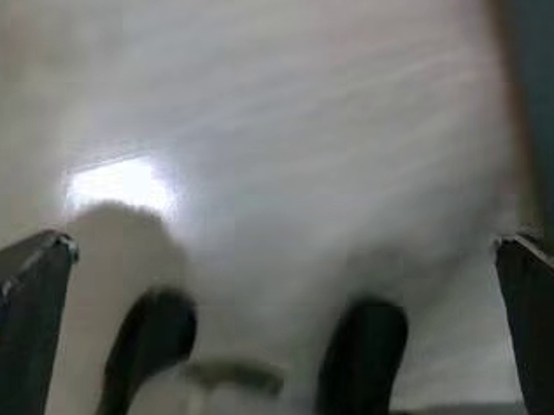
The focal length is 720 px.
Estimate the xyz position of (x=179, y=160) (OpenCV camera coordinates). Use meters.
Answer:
(-0.086, -0.042, 0.626)

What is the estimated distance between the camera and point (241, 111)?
2.110 feet

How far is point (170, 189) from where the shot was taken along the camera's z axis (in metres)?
0.628

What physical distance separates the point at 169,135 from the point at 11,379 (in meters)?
0.551

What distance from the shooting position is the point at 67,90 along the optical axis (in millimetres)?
603

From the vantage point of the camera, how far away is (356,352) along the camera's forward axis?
641 millimetres

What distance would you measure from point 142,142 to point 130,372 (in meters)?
0.193

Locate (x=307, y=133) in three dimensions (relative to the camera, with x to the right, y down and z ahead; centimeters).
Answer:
(2.8, -6.9, 66.7)

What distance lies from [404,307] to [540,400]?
0.632 meters

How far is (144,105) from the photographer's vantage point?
0.618 meters

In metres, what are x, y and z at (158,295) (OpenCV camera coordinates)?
(-0.102, 0.075, 0.615)

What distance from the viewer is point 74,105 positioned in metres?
0.604

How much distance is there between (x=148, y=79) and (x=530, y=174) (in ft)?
1.381

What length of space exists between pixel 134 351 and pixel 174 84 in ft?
0.760

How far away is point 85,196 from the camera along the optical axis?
24.28 inches

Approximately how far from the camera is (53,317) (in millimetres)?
103

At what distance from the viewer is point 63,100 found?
603mm
